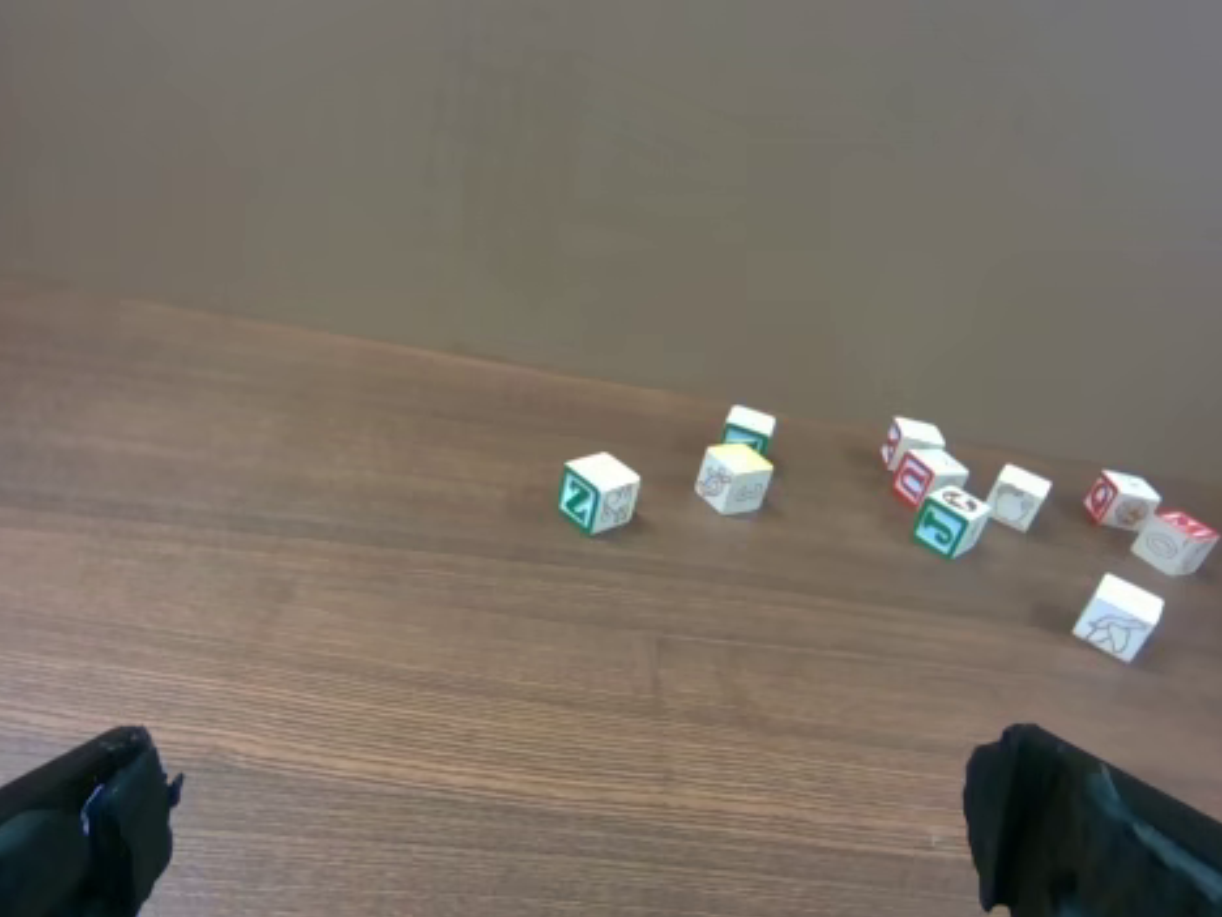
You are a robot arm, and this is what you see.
Operator: Need depth of the blue-marked cube seen at 599,482 from the camera.
Robot: 44.5 cm
Operator: What's the minimum gripper opening that fits around the blue-marked cube seen at 599,482?
Robot: 4.1 cm
Operator: At what distance from the camera does the pale cube seen at 1116,625 appear?
Robot: 44.4 cm
Operator: What's the length of the vector from the blue-marked cube seen at 599,482 to the red-banded cube seen at 1173,544?
Robot: 38.5 cm
